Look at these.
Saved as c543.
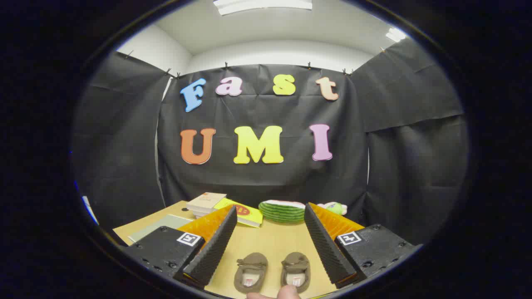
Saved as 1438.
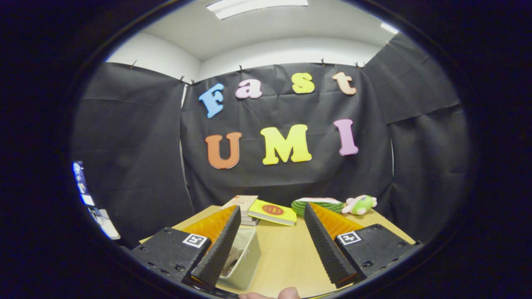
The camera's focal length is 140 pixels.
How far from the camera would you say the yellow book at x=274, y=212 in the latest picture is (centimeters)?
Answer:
about 66.9 centimeters
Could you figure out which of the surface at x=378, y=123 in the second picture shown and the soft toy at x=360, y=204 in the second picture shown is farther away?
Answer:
the surface at x=378, y=123 in the second picture shown
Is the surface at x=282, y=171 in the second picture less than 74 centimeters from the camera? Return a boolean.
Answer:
false
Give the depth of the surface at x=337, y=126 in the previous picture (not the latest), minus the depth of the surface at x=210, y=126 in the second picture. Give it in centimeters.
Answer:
-17.2 centimeters
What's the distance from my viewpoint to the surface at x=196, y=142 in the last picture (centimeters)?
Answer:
about 111.7 centimeters
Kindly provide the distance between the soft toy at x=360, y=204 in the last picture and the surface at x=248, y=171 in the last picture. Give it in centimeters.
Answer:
about 80.8 centimeters
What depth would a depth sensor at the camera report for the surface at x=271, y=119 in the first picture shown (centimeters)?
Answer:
about 98.2 centimeters
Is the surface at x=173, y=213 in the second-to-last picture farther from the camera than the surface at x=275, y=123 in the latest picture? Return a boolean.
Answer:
false
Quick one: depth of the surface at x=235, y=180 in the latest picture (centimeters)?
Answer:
about 103.4 centimeters
